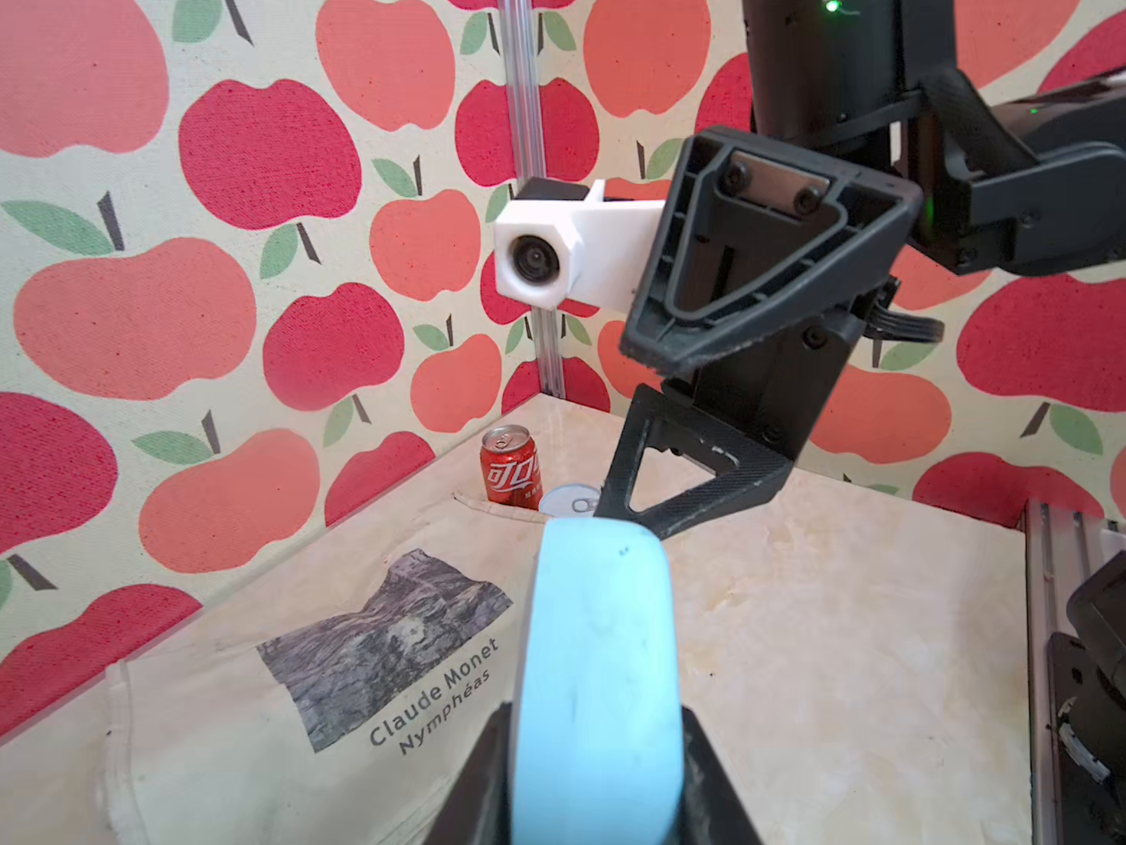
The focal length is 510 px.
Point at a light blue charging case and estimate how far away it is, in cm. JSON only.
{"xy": [598, 707], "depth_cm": 7.7}
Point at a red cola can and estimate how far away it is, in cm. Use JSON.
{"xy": [506, 455], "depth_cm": 55.9}
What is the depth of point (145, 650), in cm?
53.8
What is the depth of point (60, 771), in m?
0.415
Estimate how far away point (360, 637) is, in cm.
40.1
